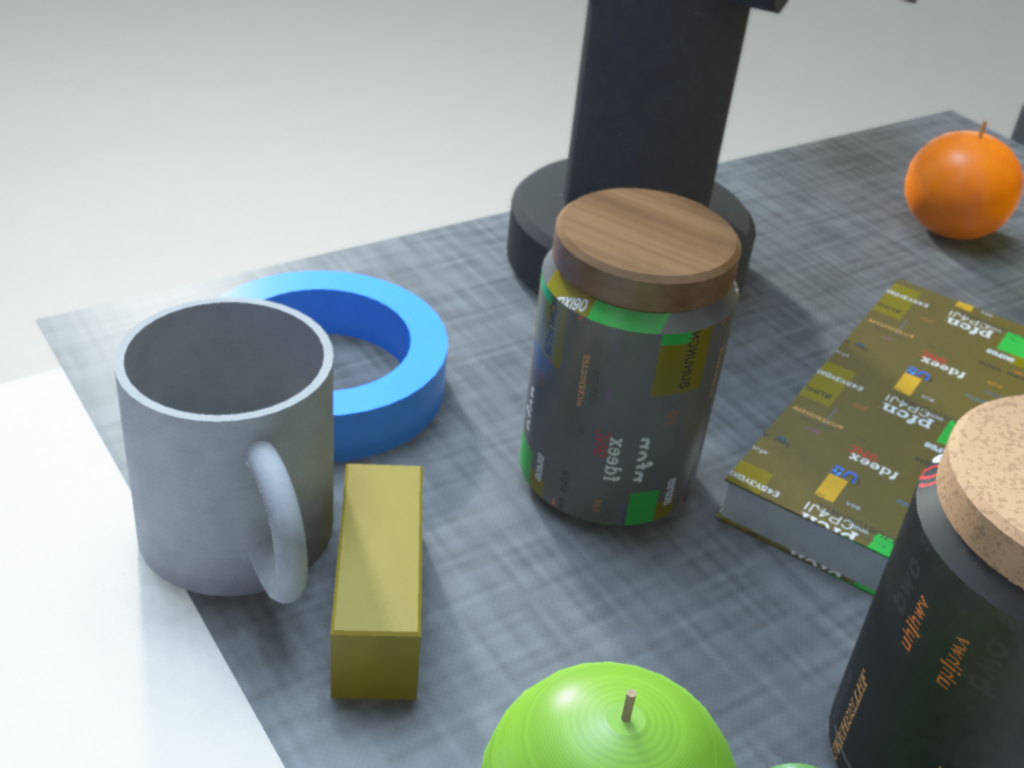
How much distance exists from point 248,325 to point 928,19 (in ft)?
12.23

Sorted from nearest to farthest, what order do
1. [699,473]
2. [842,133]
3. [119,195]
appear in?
[699,473]
[119,195]
[842,133]

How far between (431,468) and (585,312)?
109 millimetres

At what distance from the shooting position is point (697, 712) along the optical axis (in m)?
0.32

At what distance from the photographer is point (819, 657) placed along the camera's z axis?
0.41 meters

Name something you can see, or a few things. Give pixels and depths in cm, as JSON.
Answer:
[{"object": "jar", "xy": [627, 354], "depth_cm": 40.5}]

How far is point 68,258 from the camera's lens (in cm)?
216.1

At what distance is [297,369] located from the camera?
431mm

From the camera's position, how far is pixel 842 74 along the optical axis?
3256 millimetres

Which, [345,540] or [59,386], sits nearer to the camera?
[345,540]

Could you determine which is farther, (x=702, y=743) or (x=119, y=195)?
(x=119, y=195)

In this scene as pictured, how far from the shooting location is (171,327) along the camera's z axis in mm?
416

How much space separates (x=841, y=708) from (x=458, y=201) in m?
2.16

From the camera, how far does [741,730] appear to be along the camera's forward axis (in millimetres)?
387

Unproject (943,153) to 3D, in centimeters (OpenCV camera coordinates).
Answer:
(23.5, -12.6, 64.9)

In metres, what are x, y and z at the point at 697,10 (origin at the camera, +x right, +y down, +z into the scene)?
(0.079, -0.158, 0.505)

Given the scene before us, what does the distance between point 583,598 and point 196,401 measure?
160 millimetres

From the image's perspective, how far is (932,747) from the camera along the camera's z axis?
329 millimetres
